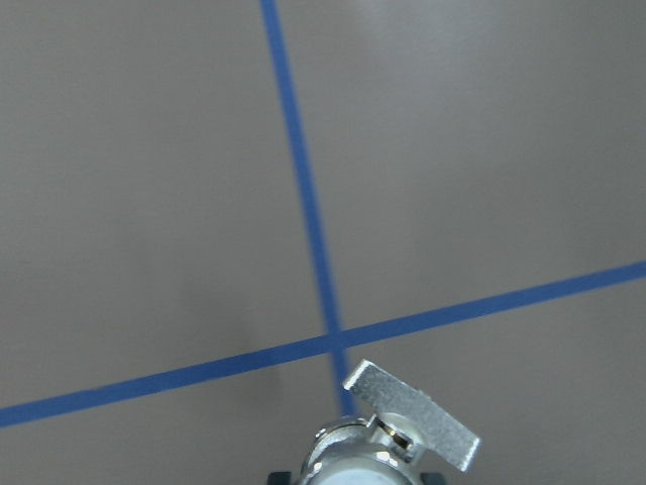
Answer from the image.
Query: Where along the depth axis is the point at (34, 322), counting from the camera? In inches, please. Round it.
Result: ~10 in
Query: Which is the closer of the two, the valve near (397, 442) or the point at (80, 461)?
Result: The valve near (397, 442)
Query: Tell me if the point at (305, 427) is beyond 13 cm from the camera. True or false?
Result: True
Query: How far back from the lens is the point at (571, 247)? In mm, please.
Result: ~299 mm
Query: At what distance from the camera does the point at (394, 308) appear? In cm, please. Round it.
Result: ~28 cm
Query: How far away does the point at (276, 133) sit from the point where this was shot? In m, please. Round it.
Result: ~0.29 m
